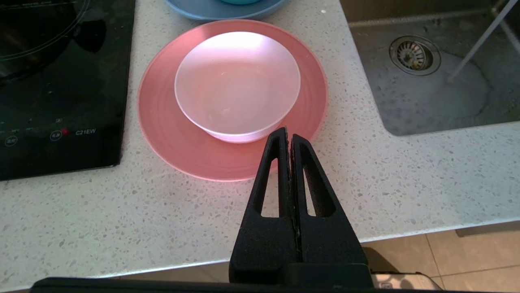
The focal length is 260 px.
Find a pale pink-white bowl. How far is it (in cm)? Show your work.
Position in the image: (237, 86)
Endpoints: (201, 128), (273, 39)
Apparent span = sqrt((273 - 201)**2 + (128 - 39)**2) = 114 px
Actual span ~ 11.3 cm
Depth = focal length * actual span / apparent span = 260 * 11.3 / 114 = 25.8 cm
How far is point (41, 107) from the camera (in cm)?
30.0
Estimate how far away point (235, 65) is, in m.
0.290
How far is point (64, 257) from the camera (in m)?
0.239
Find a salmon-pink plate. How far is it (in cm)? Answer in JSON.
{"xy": [183, 147], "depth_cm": 25.5}
